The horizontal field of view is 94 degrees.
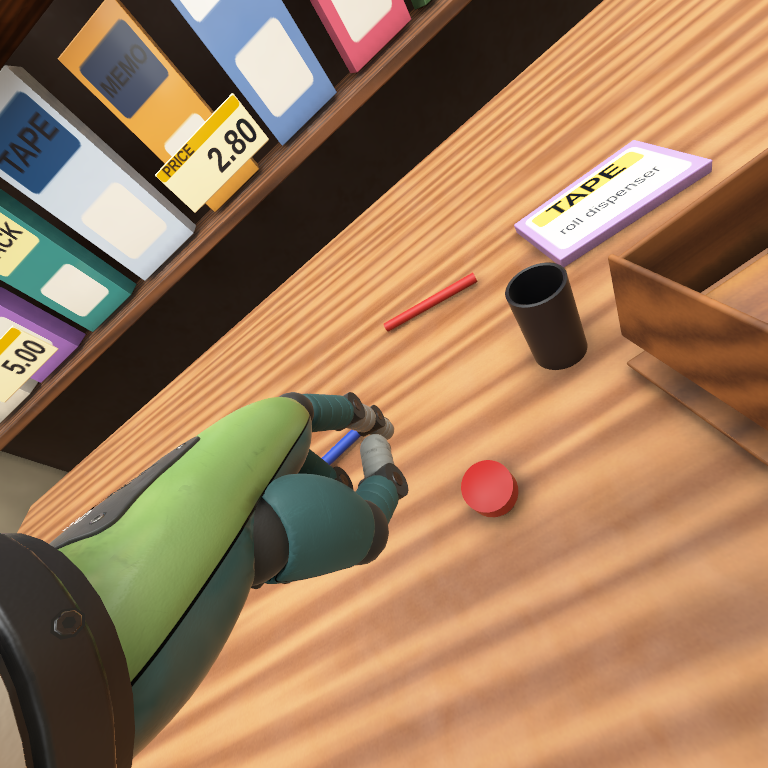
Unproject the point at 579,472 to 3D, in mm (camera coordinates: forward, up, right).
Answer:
(278, -70, 154)

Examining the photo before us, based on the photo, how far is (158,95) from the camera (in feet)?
2.79

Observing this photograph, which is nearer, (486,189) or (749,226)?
(749,226)

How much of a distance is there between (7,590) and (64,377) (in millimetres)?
1373

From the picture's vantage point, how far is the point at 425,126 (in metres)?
1.44

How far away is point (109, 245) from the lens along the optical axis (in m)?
1.01

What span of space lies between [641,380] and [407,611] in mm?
271

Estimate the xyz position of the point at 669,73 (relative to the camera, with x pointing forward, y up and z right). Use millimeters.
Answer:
(473, 416, 382)

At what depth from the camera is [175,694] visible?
62mm

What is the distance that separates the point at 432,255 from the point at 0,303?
1.27 metres

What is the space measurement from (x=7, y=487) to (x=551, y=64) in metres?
2.62

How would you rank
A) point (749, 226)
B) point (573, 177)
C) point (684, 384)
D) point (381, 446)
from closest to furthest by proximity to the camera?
1. point (381, 446)
2. point (749, 226)
3. point (684, 384)
4. point (573, 177)

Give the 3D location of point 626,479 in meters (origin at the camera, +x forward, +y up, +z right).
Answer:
(0.258, -0.070, 0.177)

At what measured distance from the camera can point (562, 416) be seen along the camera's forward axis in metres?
0.31

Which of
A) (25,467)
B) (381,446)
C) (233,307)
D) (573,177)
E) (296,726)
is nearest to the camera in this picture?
(381,446)

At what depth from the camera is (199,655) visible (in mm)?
66

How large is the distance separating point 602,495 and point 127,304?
1.32 meters

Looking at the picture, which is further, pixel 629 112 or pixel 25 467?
pixel 25 467

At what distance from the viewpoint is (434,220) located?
2.022 ft

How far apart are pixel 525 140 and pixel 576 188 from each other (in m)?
0.23

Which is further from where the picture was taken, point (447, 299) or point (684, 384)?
point (447, 299)

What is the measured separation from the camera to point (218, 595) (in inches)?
2.78

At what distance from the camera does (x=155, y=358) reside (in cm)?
170.6
